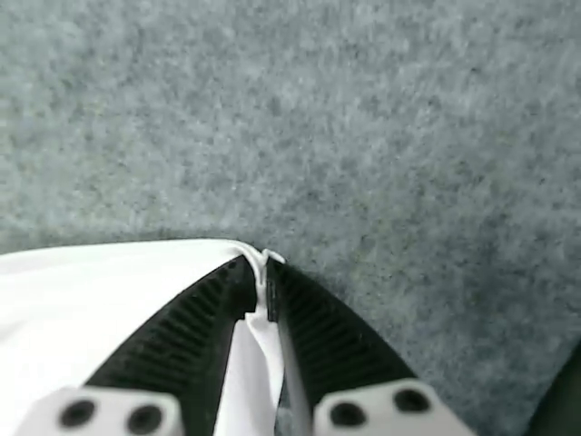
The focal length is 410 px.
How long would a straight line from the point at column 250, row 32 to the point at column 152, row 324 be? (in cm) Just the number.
7.3
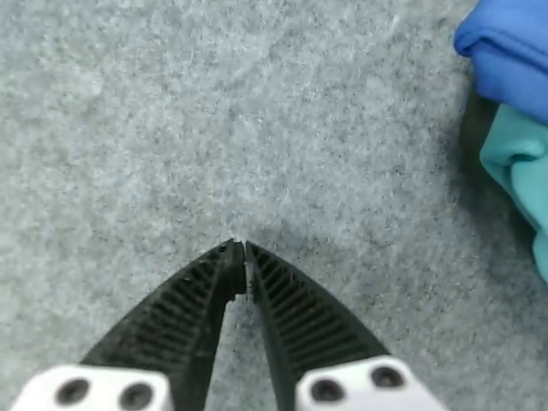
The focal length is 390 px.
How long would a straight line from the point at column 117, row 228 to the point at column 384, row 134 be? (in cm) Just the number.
10.2
